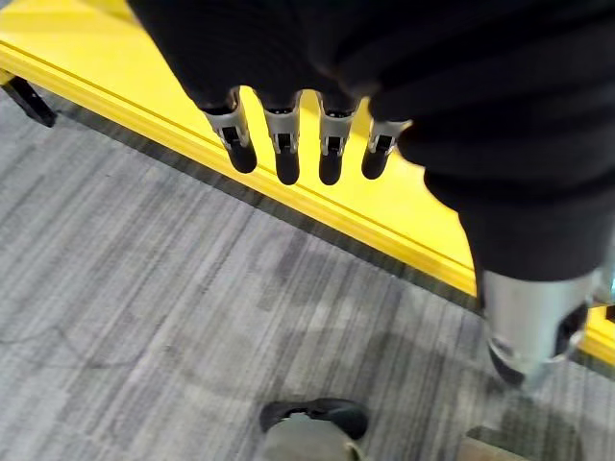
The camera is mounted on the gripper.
Weighing the spot at pixel <440, 366> against the spot at pixel <115, 17> for camera distance, the nearer is the spot at pixel <115, 17>.
How much farther the spot at pixel <246, 351> is than the spot at pixel <119, 75> from the camera: 117 millimetres.
Seen from the camera, the spot at pixel <465, 393> lies at a depth of 563 millimetres.
